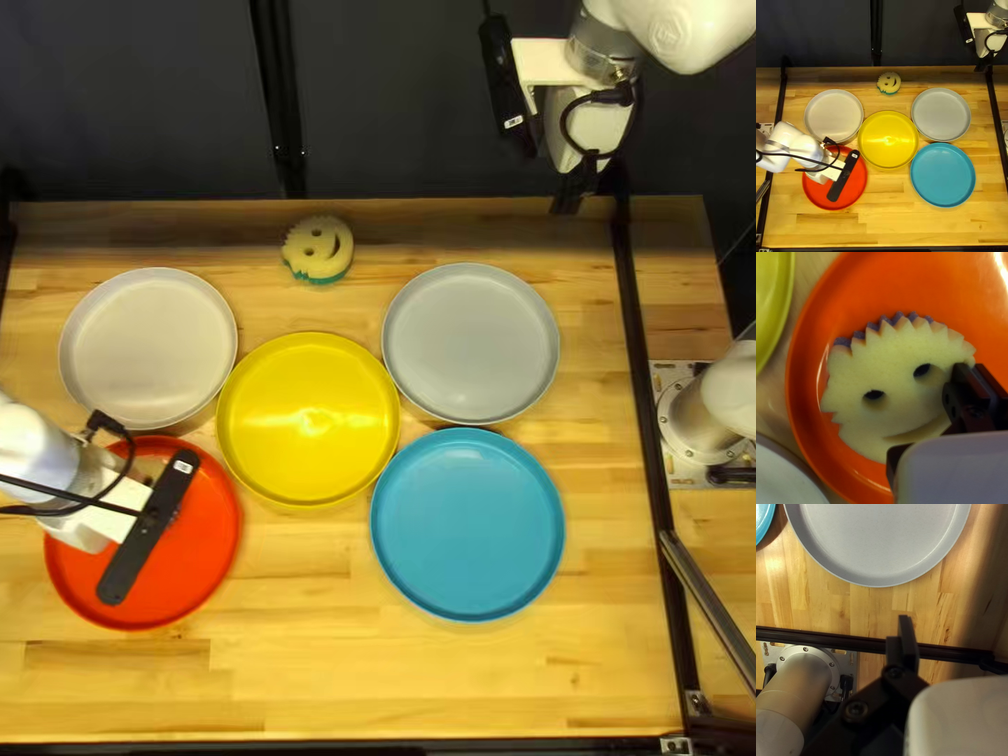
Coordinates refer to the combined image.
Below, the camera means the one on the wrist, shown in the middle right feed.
- Work out which of the surface at (x=778, y=390) and the smiling sponge near (x=896, y=359) is closer to the camera.
= smiling sponge near (x=896, y=359)
- For my depth test, please say which of the surface at (x=942, y=452) and the surface at (x=877, y=363) is the farther object.
= surface at (x=877, y=363)
- What depth would a depth sensor at the camera report for the surface at (x=953, y=474) (mm)? Number only.
= 69
